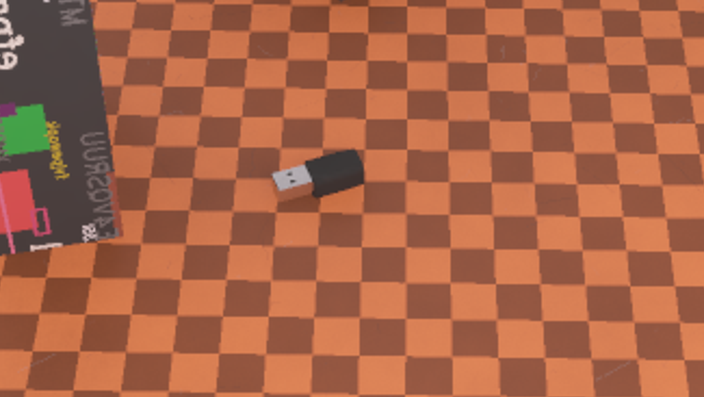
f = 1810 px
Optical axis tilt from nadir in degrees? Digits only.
41
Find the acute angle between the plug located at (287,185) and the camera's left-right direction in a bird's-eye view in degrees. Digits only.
20
